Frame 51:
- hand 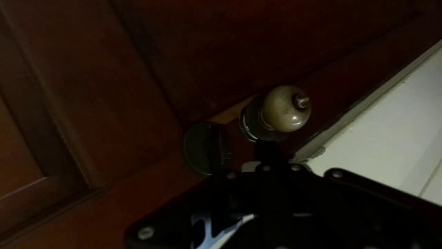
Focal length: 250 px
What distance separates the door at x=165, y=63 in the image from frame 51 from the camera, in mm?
roughly 321 mm
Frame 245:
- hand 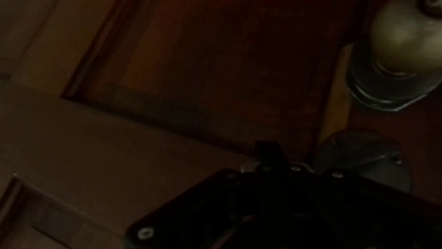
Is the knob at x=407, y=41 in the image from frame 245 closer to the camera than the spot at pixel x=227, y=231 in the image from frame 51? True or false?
false
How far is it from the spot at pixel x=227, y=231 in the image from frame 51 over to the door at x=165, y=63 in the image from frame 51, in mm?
roughly 252 mm
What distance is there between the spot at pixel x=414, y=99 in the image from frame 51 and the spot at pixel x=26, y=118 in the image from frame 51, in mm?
roughly 556 mm
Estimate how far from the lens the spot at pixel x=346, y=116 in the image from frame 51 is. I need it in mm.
roughly 406 mm
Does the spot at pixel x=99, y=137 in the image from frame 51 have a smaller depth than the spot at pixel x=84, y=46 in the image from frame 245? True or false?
true
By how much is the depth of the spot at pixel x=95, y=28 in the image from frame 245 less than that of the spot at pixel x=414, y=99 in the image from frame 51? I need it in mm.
114 mm
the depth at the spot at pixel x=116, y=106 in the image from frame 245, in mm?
roughly 288 mm
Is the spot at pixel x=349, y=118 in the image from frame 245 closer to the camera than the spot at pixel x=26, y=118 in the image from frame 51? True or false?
true
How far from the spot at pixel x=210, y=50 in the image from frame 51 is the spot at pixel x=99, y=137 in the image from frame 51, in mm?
roughly 191 mm
